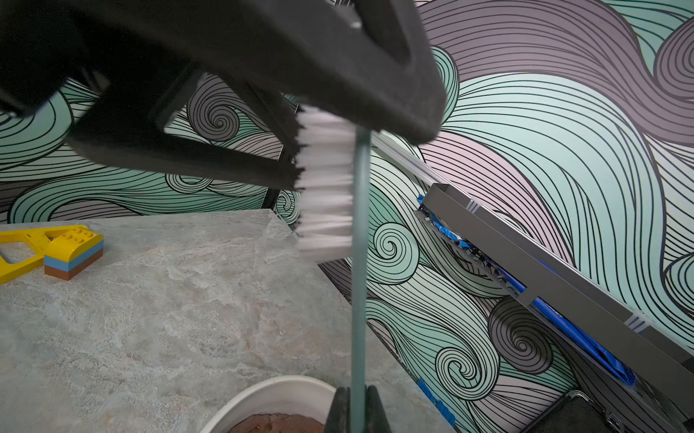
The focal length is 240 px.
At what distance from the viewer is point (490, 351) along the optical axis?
0.523m

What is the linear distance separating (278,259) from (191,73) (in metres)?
0.535

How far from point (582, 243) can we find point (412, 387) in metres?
0.417

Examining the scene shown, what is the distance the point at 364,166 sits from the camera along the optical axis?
7.8 centimetres

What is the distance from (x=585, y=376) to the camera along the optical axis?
434mm

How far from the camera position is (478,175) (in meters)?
0.508

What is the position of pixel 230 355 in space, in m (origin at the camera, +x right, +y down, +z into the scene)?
(-0.192, 0.214, 0.396)

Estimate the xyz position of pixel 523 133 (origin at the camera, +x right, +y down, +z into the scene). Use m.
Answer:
(0.331, -0.144, 0.459)

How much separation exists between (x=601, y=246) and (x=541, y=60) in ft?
1.047

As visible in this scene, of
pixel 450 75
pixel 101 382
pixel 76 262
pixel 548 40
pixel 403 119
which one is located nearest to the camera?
pixel 403 119

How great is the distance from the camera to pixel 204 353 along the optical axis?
381mm

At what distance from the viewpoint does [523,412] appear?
0.492 meters

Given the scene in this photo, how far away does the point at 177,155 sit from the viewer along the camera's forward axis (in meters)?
0.082

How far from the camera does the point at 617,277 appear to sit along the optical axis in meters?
0.407

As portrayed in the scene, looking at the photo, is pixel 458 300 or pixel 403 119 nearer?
pixel 403 119

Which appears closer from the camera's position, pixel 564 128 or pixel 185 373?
pixel 185 373

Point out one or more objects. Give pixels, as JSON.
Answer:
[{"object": "brush", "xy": [360, 262]}]

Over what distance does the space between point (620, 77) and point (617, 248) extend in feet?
0.840
